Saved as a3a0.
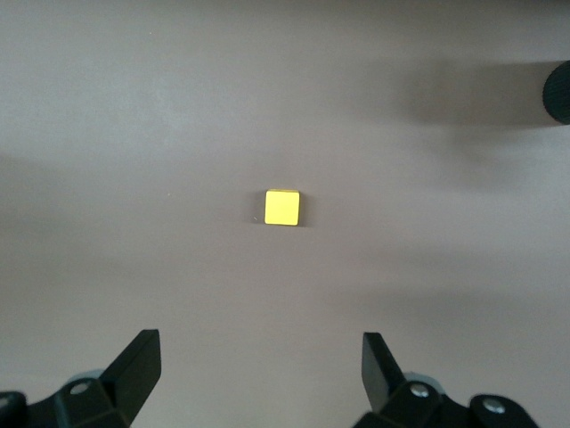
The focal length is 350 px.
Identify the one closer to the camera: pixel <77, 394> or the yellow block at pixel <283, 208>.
pixel <77, 394>

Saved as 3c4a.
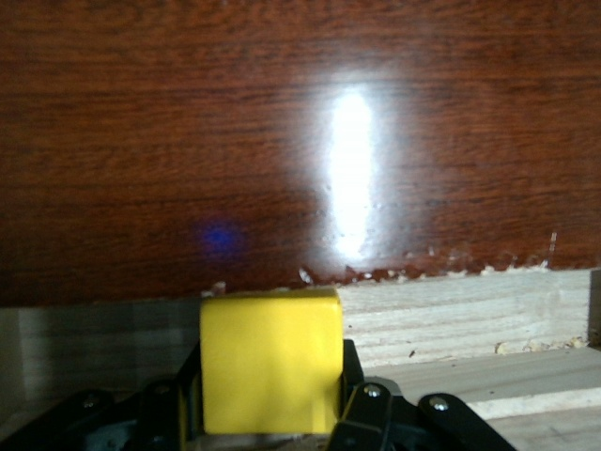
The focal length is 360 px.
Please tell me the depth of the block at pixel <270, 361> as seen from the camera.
5.0 inches

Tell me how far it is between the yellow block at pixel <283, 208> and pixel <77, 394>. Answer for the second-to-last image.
16.5 inches

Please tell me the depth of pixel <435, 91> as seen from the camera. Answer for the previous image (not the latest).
21.1 inches

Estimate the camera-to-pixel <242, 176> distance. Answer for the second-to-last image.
22.4 inches

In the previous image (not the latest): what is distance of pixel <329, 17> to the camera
20.8 inches

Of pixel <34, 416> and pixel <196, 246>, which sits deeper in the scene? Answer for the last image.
pixel <34, 416>

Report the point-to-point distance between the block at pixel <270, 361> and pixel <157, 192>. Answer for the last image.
2.8 inches

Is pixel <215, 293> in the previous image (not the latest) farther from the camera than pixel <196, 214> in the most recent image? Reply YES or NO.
YES

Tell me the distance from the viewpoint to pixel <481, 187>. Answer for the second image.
3.9 inches

